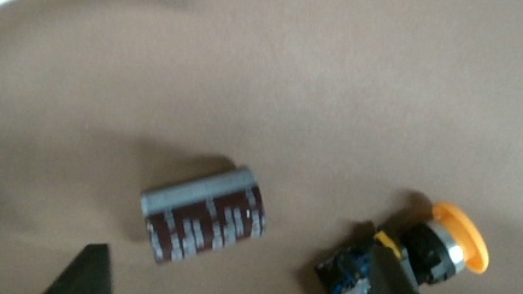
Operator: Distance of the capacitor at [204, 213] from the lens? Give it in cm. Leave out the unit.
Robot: 18.6
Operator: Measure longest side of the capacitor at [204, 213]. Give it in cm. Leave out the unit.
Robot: 4.6
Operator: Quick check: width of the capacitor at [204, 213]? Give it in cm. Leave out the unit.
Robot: 2.9
